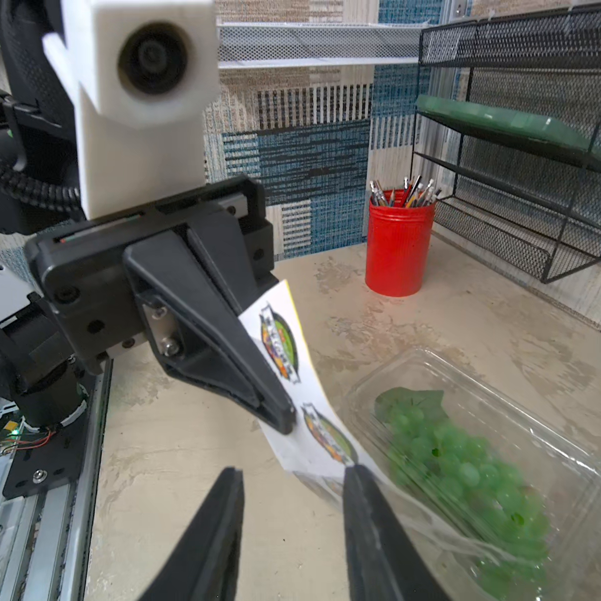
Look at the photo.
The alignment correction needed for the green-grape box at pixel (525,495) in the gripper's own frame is 19.5 cm to the right and 18.0 cm down.
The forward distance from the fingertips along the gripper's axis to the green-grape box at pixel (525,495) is 12.6 cm.
